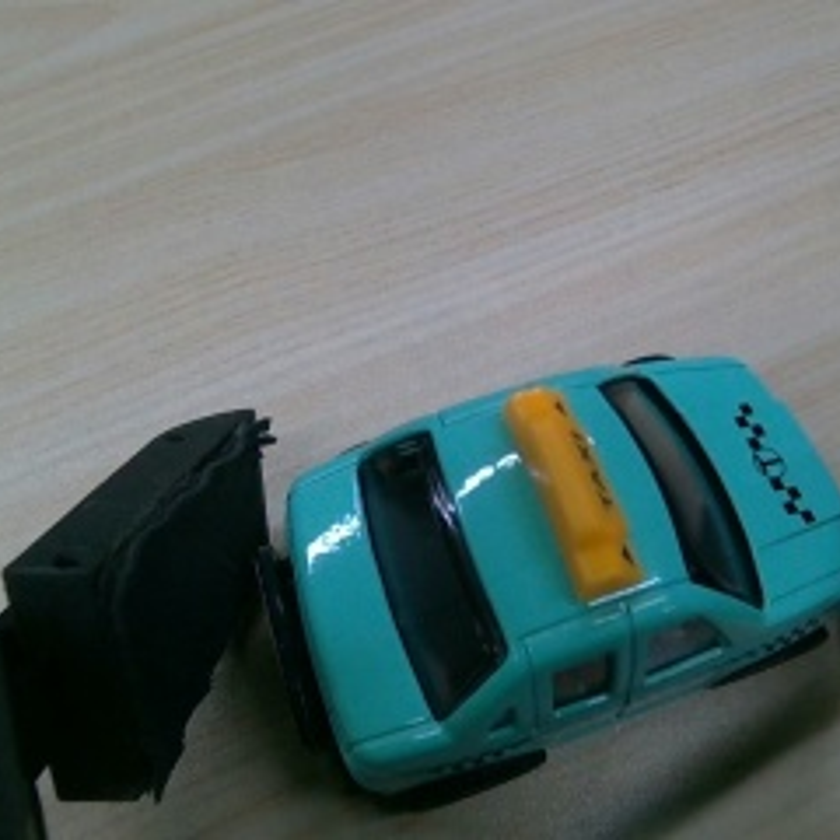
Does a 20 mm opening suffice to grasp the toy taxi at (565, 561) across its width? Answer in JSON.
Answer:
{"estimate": false}
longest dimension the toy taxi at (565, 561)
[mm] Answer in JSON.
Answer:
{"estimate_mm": 61}
